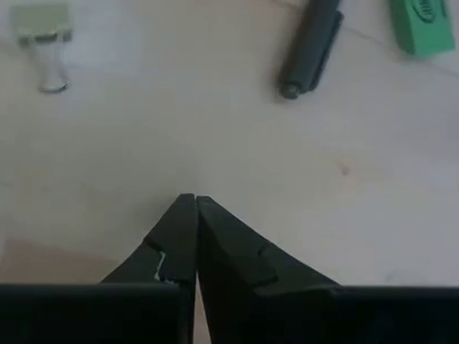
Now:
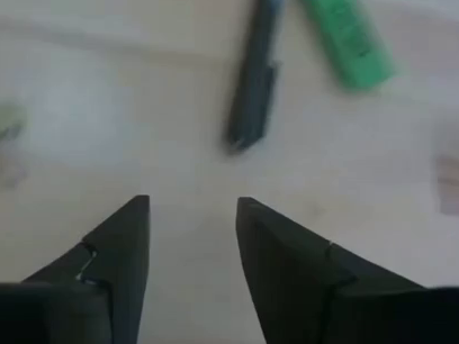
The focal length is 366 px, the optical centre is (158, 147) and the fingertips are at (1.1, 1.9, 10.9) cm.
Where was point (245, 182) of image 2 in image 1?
[284, 131]
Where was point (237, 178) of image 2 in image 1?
[279, 125]
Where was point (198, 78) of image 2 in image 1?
[258, 14]
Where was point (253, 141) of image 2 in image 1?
[304, 91]
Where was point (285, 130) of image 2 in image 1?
[335, 85]
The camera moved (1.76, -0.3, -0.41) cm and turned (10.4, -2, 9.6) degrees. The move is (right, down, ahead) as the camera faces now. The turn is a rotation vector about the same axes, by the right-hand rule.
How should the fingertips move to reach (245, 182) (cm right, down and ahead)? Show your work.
Match in image 1: (284, 131)
Lens distortion: small
Corrected for the turn = (284, 131) rotated by (-10.4, 2, -9.6) degrees = (300, 175)
Parallax in x = 300 - 245 = 55 px
Pixels from centre = 300 - 158 = 142 px
Depth = (focal length · move right - pixels from centre · move ahead) / parallax = (366 · 1.76 - 142 · (-0.41)) / 55 = (644.16 - (-58.22)) / 55 = 702.38 / 55 = 12.8 cm
Right of the camera = (x - centre x) · depth / focal length = (245 - 158) · 12.8 / 366 = 3.0 cm
Down from the camera = (y - centre y) · depth / focal length = (182 - 147) · 12.8 / 366 = 1.2 cm
From the fingertips = (right, down, depth) - fingertips = (3.0, 1.2, 12.8) - (1.1, 1.9, 10.9) = (1.9, -0.7, 1.9) cm
Between the fingers? no
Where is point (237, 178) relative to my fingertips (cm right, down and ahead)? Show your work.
Match in image 1: (279, 125)
Lens distortion: small
Corrected for the turn = (279, 125) rotated by (-10.4, 2, -9.6) degrees = (294, 170)
Parallax in x = 294 - 237 = 57 px
Pixels from centre = 294 - 158 = 136 px
Depth = (focal length · move right - pixels from centre · move ahead) / parallax = (366 · 1.76 - 136 · (-0.41)) / 57 = (644.16 - (-55.76)) / 57 = 699.92 / 57 = 12.3 cm
Right of the camera = (x - centre x) · depth / focal length = (237 - 158) · 12.3 / 366 = 2.7 cm
Down from the camera = (y - centre y) · depth / focal length = (178 - 147) · 12.3 / 366 = 1.0 cm
From the fingertips = (right, down, depth) - fingertips = (2.7, 1.0, 12.3) - (1.1, 1.9, 10.9) = (1.6, -0.9, 1.4) cm
Between the fingers? no
